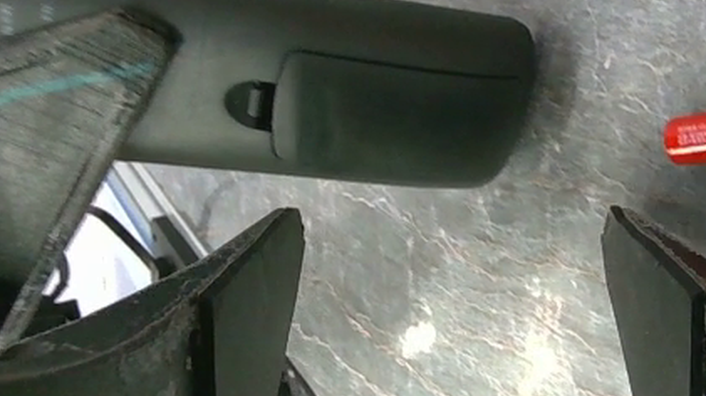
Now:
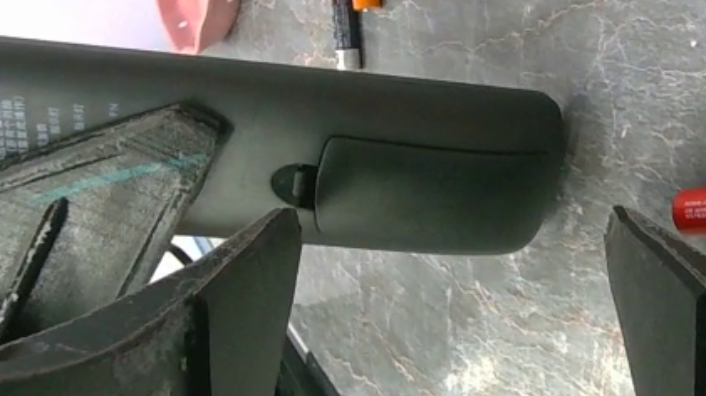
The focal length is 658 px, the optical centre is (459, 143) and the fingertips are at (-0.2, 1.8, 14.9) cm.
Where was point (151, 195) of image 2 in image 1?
[91, 109]
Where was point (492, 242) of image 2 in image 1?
[460, 176]
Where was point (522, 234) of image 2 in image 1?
[492, 167]
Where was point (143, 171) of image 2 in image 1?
[81, 82]
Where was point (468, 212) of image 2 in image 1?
[437, 141]
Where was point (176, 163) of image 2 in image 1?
[120, 73]
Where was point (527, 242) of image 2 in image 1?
[496, 176]
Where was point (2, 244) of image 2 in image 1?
out of view
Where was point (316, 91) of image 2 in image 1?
[273, 4]
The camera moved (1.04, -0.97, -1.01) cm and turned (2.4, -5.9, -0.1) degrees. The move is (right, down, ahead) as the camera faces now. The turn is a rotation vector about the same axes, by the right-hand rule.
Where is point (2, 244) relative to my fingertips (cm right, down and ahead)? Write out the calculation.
Match in image 1: out of view, so can't triangulate
Depth ~ 14.2 cm
Right of the camera = (x - centre x) * depth / focal length = (2 - 459) * 14.2 / 658 = -9.9 cm
Down from the camera = (y - centre y) * depth / focal length = (244 - 143) * 14.2 / 658 = 2.2 cm
From the fingertips = (right, down, depth) - fingertips = (-9.9, 2.2, 14.2) - (-0.2, 1.8, 14.9) = (-9.7, 0.4, -0.7) cm
Between the fingers? no
